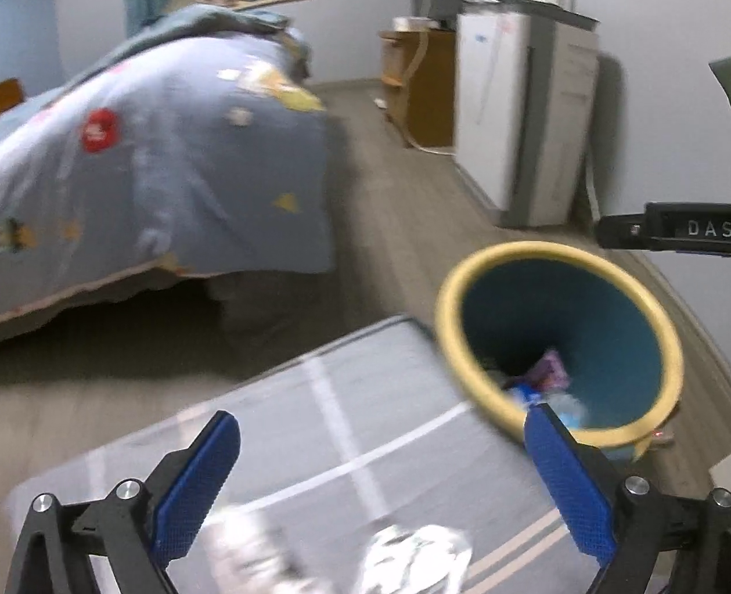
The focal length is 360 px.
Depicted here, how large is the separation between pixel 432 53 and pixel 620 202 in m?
0.86

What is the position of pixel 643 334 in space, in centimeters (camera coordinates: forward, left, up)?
(30.8, -30.8, -3.8)

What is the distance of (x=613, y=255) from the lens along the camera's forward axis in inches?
29.83

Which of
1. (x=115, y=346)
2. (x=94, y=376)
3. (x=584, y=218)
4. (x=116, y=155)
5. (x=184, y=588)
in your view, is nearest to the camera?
(x=184, y=588)

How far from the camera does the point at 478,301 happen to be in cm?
38.2

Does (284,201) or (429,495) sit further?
(284,201)

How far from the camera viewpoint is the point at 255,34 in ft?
2.09

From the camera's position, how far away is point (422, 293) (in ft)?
2.38

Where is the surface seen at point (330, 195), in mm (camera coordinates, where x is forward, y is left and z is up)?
(1076, 109, 313)

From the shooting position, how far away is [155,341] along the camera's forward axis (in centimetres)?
67.4

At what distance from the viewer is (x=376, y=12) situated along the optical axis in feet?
7.05

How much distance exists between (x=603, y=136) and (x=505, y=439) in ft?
2.82

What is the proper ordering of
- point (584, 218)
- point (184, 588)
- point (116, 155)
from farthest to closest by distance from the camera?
point (584, 218)
point (116, 155)
point (184, 588)

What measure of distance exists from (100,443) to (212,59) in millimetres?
682

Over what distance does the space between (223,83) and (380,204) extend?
2.158 feet

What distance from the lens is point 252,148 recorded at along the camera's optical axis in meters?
0.43

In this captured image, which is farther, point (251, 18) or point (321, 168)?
point (251, 18)

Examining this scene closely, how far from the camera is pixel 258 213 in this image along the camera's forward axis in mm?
473

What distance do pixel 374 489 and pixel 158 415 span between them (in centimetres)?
49.3

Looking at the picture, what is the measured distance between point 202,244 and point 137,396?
0.35 metres

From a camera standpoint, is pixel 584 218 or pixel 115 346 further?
pixel 584 218

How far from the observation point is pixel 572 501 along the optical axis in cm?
7.0

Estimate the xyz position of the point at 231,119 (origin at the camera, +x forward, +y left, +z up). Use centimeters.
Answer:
(41.0, 17.9, 23.6)
